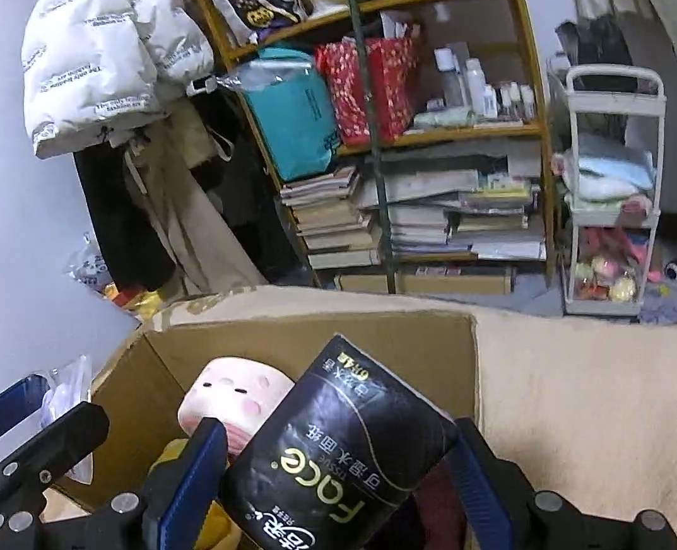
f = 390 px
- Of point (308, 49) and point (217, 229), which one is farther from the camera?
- point (217, 229)
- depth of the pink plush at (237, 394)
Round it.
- 23 cm
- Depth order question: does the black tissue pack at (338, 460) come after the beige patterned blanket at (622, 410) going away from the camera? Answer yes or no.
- no
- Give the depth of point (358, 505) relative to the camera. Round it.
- 9 cm
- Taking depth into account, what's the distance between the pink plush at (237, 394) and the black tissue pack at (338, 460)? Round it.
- 15 cm
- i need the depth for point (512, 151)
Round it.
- 83 cm
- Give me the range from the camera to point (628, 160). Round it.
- 62 cm
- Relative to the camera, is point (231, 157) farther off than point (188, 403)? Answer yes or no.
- yes
